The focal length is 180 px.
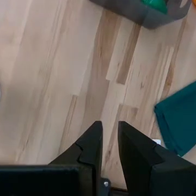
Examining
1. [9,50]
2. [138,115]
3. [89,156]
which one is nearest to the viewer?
[89,156]

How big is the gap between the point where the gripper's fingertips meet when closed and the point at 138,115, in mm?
285

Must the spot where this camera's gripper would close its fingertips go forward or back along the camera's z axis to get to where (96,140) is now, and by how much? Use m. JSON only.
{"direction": "back", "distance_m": 0.032}

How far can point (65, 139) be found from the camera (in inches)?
14.13

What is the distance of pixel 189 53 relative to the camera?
1.308 feet

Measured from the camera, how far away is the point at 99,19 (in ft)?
1.179

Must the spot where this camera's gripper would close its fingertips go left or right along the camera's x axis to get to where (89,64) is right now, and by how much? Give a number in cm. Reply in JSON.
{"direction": "left", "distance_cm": 2.7}

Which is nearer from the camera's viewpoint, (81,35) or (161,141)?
(81,35)

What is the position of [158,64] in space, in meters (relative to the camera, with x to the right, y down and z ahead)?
(0.131, -0.072, 0.386)

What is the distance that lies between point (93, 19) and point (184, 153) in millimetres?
346

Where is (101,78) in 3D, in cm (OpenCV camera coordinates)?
(0.6, -4.1, 36.6)

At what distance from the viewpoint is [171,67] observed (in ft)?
1.287

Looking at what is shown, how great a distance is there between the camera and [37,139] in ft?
1.145

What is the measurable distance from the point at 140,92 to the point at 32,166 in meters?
0.364

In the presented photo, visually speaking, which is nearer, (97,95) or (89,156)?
(89,156)

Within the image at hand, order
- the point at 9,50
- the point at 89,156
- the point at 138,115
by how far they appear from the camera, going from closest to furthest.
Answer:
the point at 89,156 < the point at 9,50 < the point at 138,115

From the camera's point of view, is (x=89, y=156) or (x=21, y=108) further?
(x=21, y=108)

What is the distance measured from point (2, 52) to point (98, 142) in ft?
1.081

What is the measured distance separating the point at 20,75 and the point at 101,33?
18.1cm

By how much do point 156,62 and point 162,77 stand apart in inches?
1.36

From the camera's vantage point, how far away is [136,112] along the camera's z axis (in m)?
0.383

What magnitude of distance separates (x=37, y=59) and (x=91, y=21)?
0.435 feet

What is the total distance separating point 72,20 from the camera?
1.148ft

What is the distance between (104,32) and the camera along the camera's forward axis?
36.2 cm

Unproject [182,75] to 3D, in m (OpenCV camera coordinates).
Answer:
(0.190, -0.051, 0.398)

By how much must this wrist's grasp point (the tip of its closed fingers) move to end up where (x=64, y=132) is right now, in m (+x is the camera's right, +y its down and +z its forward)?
(-0.077, 0.049, 0.248)

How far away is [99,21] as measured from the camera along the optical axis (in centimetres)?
35.9
